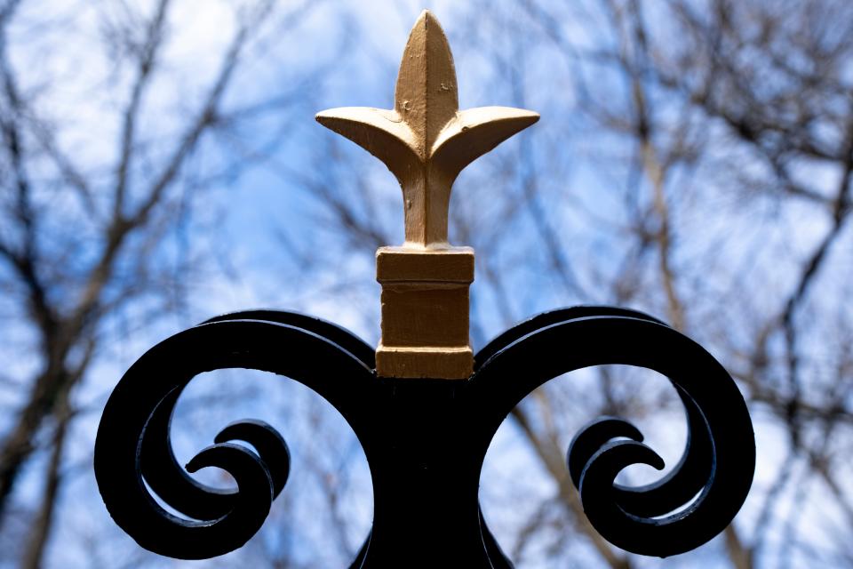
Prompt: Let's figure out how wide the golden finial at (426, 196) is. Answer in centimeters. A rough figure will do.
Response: 8 centimetres

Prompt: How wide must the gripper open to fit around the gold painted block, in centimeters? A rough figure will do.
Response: 3 centimetres

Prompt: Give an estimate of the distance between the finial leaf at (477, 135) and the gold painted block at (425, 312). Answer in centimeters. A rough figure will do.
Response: 7 centimetres

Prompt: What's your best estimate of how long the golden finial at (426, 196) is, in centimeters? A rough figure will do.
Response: 13 centimetres

